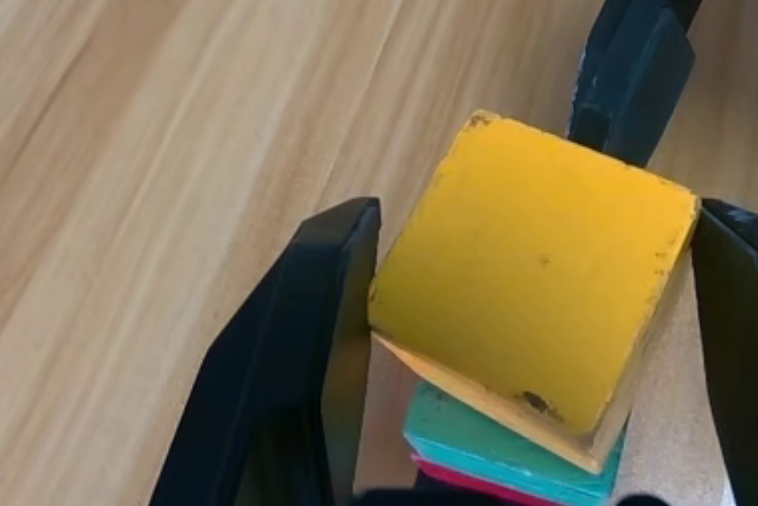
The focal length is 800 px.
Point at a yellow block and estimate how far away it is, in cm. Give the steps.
Position in the image: (538, 268)
Edge pixels: (399, 234), (647, 333)
Size in the image = sqrt((647 - 399)**2 + (333 - 234)**2) = 267 px
True size ~ 4.0 cm
Depth = focal length * true size / size in the image = 800 * 4.0 / 267 = 12.0 cm
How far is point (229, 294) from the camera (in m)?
0.257
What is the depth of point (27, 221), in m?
0.272
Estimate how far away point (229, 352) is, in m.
0.087
